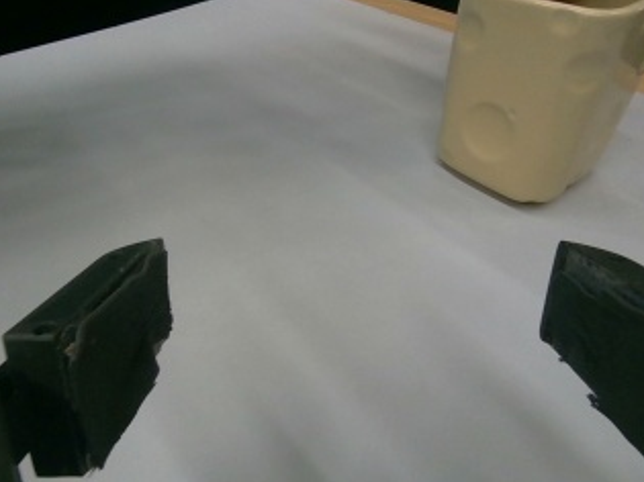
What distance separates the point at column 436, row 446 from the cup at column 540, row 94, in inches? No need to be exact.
I'd say 7 in.
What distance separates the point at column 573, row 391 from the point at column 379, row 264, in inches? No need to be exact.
I'd say 4 in.
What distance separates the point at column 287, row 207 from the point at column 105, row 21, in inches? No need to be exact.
I'd say 17 in.
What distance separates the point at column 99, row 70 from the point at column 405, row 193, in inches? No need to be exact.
I'd say 13 in.
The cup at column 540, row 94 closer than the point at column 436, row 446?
No
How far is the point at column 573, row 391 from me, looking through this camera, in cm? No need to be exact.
Around 18 cm.
